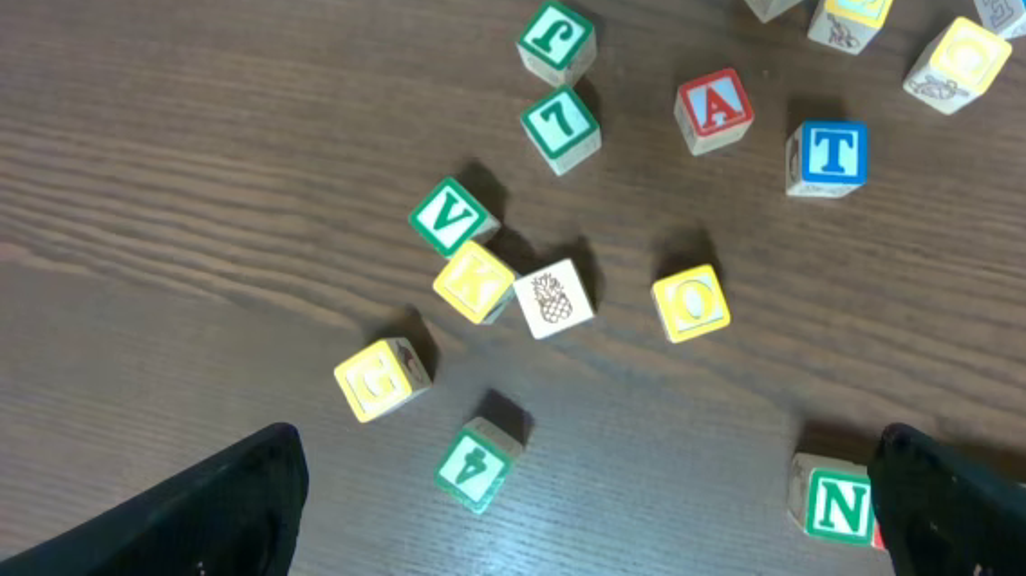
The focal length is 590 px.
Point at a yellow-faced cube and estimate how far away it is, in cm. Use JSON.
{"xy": [689, 293], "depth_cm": 27.6}
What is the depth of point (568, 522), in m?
0.296
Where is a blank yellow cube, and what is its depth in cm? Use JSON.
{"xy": [383, 378], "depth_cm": 28.1}
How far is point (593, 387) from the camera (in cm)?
30.3
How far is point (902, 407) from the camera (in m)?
0.291
